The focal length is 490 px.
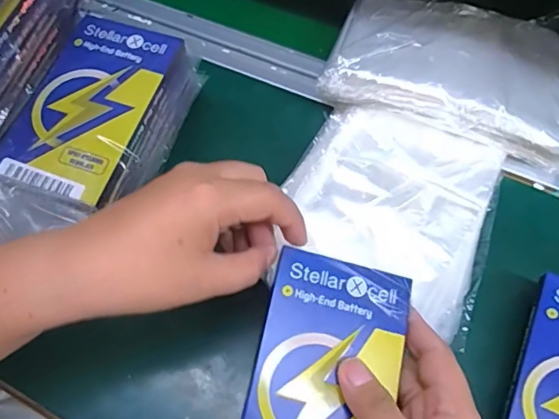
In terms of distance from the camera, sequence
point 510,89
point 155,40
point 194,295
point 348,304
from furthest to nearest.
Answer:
point 510,89
point 155,40
point 348,304
point 194,295

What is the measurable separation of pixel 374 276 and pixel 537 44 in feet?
0.810

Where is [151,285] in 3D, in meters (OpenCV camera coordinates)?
(-0.063, 0.037, 0.238)

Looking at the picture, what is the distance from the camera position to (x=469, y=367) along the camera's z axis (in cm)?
32.1

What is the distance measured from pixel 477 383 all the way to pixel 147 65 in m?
0.293

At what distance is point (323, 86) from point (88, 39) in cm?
17.2

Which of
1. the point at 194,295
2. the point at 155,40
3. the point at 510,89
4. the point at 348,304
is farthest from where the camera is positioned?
the point at 510,89

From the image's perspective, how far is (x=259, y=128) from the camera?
1.282ft

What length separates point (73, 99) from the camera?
0.311m

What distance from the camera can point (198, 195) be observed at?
0.769 ft

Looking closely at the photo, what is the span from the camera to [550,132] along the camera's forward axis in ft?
1.197

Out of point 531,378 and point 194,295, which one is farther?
point 531,378

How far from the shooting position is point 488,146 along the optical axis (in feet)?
1.240

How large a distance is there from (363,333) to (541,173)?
202 mm

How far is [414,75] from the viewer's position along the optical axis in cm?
36.6

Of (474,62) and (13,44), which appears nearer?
(13,44)

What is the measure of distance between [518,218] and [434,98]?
105 millimetres

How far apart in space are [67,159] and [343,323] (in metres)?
0.191

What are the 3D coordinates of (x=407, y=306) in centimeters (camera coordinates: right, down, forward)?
(7.2, 5.5, 28.8)

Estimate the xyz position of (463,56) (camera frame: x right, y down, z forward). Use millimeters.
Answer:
(135, -114, 378)

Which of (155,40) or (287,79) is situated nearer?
(155,40)

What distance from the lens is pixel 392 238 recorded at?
344mm

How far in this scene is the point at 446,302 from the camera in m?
0.322
